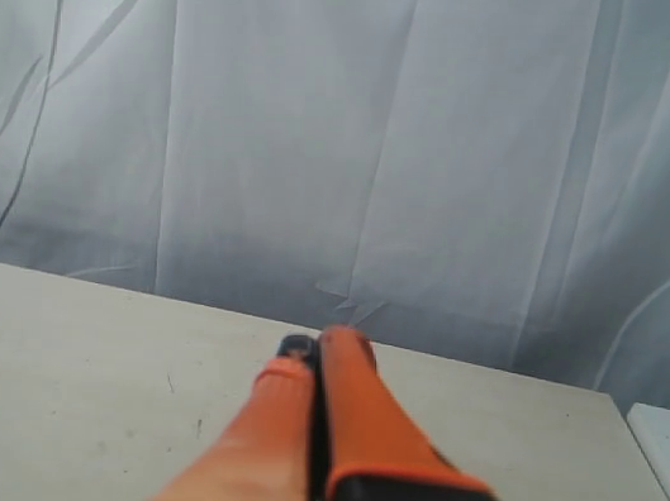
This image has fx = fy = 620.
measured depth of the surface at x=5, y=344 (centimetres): 60.0
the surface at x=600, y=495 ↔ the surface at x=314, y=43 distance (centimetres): 51.7
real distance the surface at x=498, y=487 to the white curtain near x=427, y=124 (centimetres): 36.3
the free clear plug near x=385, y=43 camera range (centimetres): Not found.
